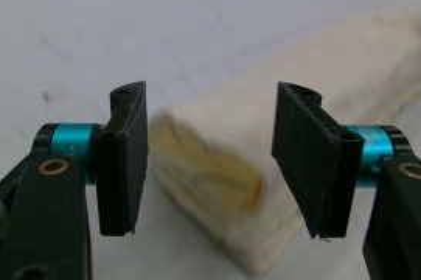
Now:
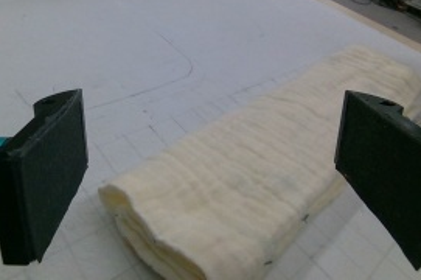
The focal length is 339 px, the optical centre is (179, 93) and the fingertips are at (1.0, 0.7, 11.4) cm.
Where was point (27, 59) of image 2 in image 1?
[49, 3]
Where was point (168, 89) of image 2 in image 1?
[197, 36]
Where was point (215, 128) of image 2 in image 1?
[246, 79]
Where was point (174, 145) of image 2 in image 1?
[206, 94]
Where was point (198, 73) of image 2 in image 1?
[227, 21]
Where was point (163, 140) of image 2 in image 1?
[194, 88]
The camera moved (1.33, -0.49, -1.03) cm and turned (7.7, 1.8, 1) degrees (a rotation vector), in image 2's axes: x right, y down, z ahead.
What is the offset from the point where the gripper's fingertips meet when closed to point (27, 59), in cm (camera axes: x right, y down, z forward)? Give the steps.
Match in image 1: (49, 3)
Lens distortion: small
With the camera's turn undone = (49, 3) rotated by (-7.7, -1.8, -1) degrees = (39, 52)
Shift in x = 39 - 27 = 12 px
Pixels from centre = 39 - 179 = -140 px
Depth = (focal length * move right - pixels from centre * move ahead) / shift = (339 * 1.33 - (-140) * (-1.03)) / 12 = (450.87 - 144.2) / 12 = 306.67 / 12 = 25.6 cm
Right of the camera = (x - centre x) * depth / focal length = (27 - 179) * 25.6 / 339 = -11.5 cm
Down from the camera = (y - centre y) * depth / focal length = (59 - 93) * 25.6 / 339 = -2.6 cm
From the fingertips = (right, down, depth) - fingertips = (-11.5, -2.6, 25.6) - (1.0, 0.7, 11.4) = (-12.5, -3.3, 14.2) cm
If I closed now, would that point be between the fingertips? no
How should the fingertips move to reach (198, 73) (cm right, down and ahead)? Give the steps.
Match in image 1: (227, 21)
Lens distortion: small
With the camera's turn undone = (227, 21) rotated by (-7.7, -1.8, -1) degrees = (215, 67)
Shift in x = 215 - 198 = 17 px
Pixels from centre = 215 - 179 = 36 px
Depth = (focal length * move right - pixels from centre * move ahead) / shift = (339 * 1.33 - 36 * (-1.03)) / 17 = (450.87 - (-37.08)) / 17 = 487.95 / 17 = 28.7 cm
Right of the camera = (x - centre x) * depth / focal length = (198 - 179) * 28.7 / 339 = 1.6 cm
Down from the camera = (y - centre y) * depth / focal length = (73 - 93) * 28.7 / 339 = -1.7 cm
From the fingertips = (right, down, depth) - fingertips = (1.6, -1.7, 28.7) - (1.0, 0.7, 11.4) = (0.6, -2.4, 17.3) cm
If I closed now, would that point be between the fingertips? no
